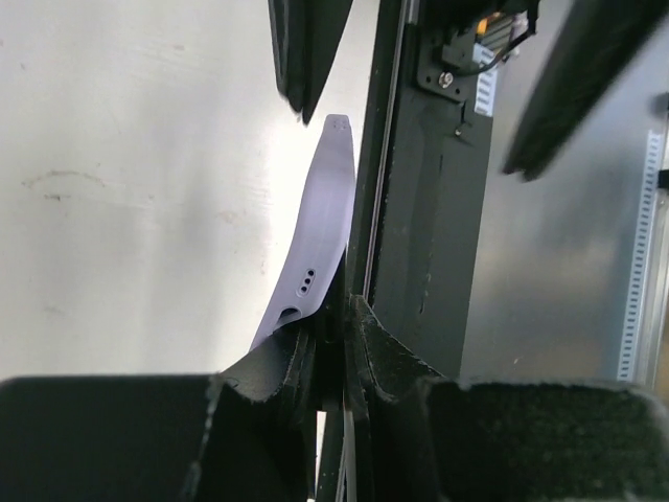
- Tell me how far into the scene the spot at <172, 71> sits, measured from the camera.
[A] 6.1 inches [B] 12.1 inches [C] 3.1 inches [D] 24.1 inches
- [B]
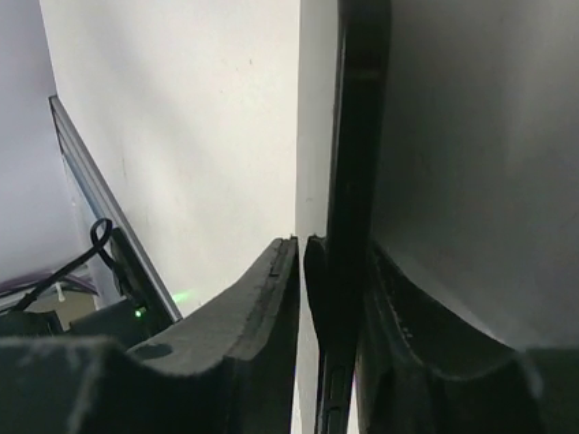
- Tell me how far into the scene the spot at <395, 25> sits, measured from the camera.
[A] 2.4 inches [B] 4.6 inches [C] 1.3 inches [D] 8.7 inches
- [B]
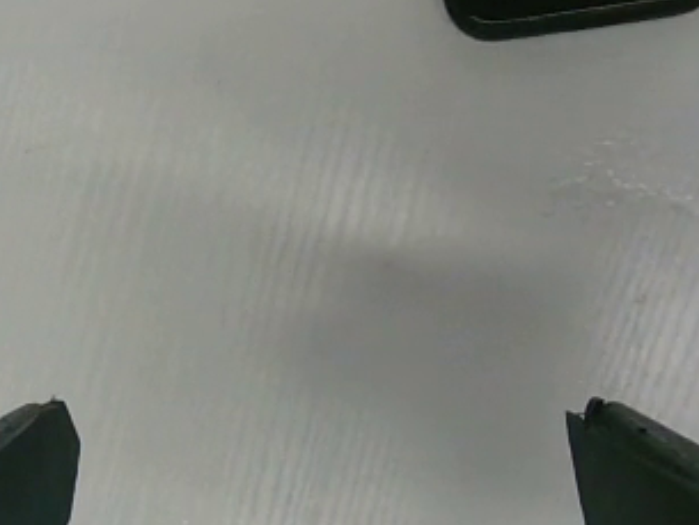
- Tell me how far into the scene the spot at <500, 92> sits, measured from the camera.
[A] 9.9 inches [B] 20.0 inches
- [A]
